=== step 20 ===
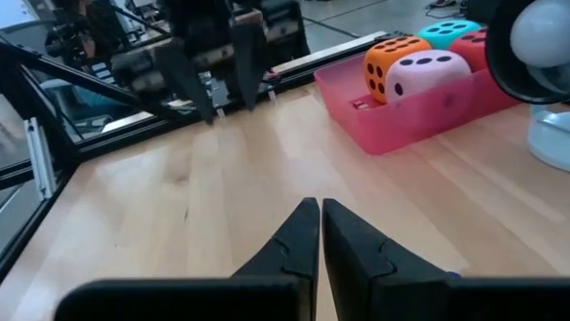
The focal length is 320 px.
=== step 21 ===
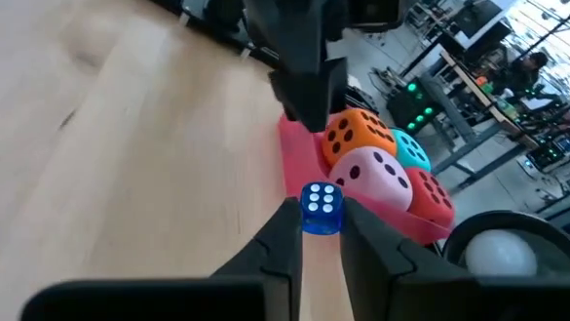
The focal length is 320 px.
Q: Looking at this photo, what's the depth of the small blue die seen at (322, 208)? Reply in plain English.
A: 10.0 cm from the camera.
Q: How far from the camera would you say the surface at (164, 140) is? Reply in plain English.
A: 31.9 cm.
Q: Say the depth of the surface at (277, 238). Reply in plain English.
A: Its depth is about 7.4 cm.
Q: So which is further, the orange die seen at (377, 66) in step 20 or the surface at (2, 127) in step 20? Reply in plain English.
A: The surface at (2, 127) in step 20, I'd say.
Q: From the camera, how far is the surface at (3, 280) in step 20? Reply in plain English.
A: I'd say 39.3 cm.
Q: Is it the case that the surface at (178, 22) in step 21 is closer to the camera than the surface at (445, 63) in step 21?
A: yes
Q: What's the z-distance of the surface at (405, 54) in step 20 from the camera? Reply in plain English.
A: About 42.2 cm.
